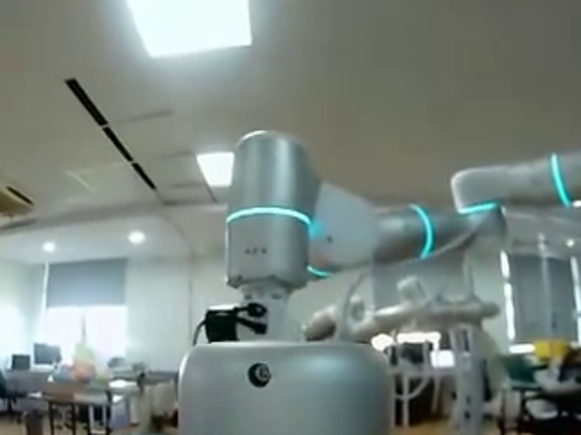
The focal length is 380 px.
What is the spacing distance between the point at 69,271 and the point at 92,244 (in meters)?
0.740

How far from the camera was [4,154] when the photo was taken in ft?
8.604

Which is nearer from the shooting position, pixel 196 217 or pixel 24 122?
pixel 24 122

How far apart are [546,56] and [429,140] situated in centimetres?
129.6

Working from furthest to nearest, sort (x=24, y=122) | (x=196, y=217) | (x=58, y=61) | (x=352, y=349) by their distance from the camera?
(x=196, y=217) → (x=24, y=122) → (x=58, y=61) → (x=352, y=349)

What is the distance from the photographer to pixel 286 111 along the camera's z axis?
272.2cm

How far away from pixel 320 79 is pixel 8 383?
5232 millimetres

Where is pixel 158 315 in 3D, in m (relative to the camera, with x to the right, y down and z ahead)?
(-1.766, 1.253, 4.726)

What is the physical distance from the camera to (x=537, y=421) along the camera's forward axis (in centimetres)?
184.0

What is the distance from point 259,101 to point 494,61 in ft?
5.227

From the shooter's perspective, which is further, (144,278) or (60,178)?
(144,278)

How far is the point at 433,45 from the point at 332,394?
7.883 ft

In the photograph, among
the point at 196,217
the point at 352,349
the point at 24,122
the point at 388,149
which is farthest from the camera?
the point at 196,217

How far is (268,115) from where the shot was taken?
275.8 cm

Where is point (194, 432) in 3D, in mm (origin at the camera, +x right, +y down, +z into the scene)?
(-21, 44, 68)

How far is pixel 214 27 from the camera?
1.846m

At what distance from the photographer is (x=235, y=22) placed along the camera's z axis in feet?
5.991

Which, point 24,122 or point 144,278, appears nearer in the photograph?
point 24,122

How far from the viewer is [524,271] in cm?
437.6

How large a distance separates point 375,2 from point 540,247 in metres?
4.032

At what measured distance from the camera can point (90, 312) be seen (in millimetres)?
4657

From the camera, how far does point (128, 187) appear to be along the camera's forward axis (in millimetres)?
3629

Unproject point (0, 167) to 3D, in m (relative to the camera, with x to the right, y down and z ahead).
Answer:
(-2.626, -0.659, 2.767)
